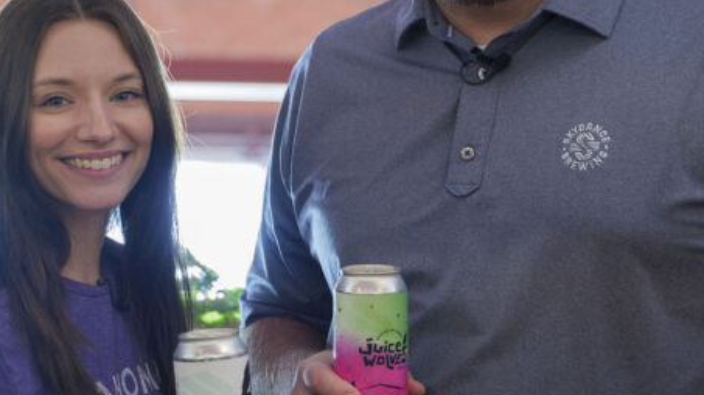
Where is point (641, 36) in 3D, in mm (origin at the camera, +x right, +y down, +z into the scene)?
(315, -176, 1494)

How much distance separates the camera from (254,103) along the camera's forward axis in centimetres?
1129

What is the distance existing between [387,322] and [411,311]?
0.55ft

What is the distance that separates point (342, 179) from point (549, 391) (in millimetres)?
346

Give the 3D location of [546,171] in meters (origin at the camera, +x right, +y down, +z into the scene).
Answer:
(0.21, -0.03, 1.46)

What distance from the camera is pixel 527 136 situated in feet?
4.86

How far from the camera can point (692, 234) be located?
4.71 ft

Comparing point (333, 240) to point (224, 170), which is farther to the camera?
point (224, 170)

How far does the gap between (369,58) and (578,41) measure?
27 cm

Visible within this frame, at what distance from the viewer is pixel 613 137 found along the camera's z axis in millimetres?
1455

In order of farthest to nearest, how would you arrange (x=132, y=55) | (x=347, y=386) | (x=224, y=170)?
1. (x=224, y=170)
2. (x=132, y=55)
3. (x=347, y=386)

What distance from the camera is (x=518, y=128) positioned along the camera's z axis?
1.49m

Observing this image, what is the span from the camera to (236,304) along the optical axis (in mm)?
2352

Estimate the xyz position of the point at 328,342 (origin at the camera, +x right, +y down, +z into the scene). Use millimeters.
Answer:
(-30, 185, 1767)

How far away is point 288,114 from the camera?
177 cm

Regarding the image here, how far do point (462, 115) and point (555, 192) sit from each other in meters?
0.14

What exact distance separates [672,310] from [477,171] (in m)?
0.25

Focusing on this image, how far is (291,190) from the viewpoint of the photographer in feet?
5.65

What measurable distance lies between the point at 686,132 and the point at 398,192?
32 cm

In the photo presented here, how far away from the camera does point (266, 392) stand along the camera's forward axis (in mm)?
1699

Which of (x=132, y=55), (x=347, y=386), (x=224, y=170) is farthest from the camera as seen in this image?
(x=224, y=170)

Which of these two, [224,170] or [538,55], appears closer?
[538,55]

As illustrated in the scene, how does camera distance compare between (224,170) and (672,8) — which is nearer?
(672,8)
